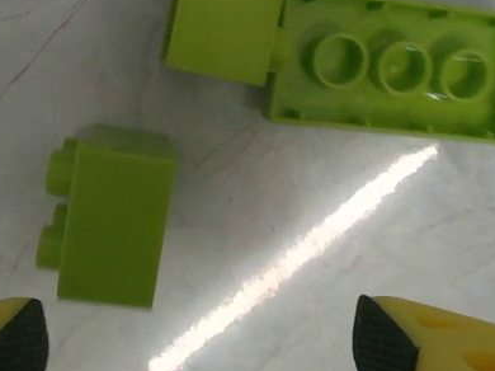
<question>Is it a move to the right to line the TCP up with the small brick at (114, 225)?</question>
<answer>Nope</answer>
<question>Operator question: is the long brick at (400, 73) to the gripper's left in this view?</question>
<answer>Nope</answer>
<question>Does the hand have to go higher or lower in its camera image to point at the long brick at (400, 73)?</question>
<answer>Up</answer>
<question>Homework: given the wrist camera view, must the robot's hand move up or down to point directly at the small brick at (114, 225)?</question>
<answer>Up</answer>
